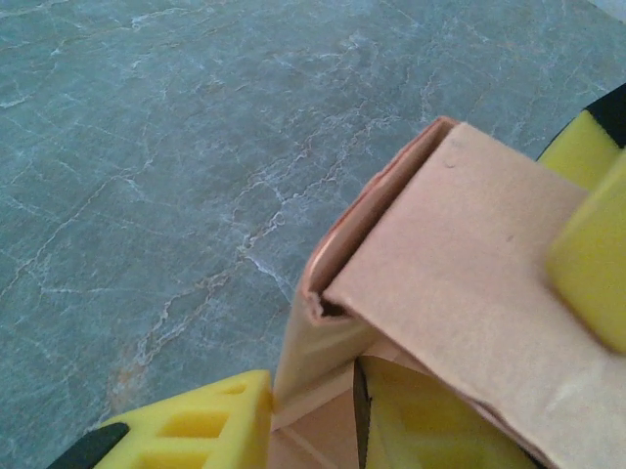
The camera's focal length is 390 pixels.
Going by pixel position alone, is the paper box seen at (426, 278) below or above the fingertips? The paper box seen at (426, 278) appears above the fingertips in the image.
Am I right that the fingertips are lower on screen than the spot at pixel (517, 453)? No.
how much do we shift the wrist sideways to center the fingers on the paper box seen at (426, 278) Probably 1.6 cm to the right.
